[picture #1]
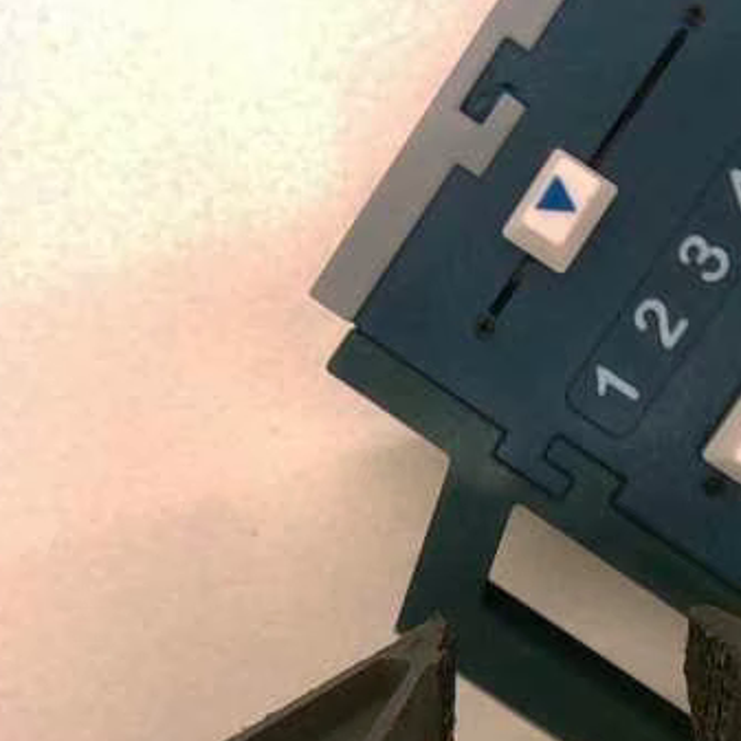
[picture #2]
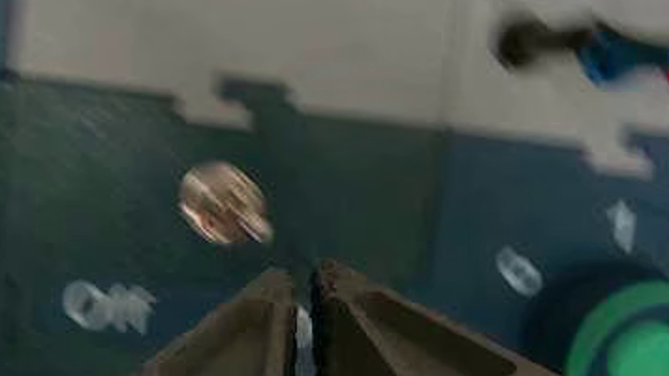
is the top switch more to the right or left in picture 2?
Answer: Left
